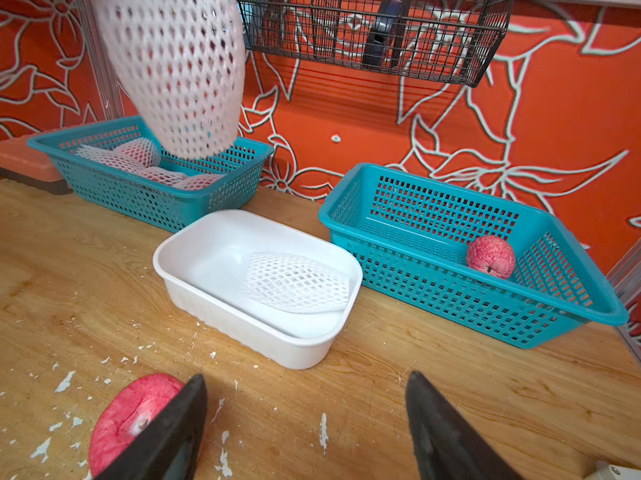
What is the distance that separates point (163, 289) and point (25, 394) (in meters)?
0.154

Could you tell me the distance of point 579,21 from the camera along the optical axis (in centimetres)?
39.6

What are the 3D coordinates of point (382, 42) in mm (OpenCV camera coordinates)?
(82, -247, 359)

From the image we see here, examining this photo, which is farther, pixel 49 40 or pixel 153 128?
pixel 49 40

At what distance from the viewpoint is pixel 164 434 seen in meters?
0.068

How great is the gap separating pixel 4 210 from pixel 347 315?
2.009 ft

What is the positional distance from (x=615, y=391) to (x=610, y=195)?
1.038 feet

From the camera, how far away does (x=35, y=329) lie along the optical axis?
0.956 ft

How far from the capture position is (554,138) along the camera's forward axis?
1.554ft

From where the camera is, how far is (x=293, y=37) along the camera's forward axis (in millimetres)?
508

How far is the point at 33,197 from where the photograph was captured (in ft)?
1.592

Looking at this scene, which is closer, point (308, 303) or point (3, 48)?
point (308, 303)

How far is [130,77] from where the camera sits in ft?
0.558

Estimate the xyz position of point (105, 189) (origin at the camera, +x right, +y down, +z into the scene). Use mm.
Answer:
(-367, -80, 440)

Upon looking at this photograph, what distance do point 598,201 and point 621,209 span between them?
0.123 ft

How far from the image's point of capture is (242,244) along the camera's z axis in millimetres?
441

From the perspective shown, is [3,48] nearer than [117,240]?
No

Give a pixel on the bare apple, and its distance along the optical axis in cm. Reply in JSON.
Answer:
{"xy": [127, 415], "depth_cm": 18.9}
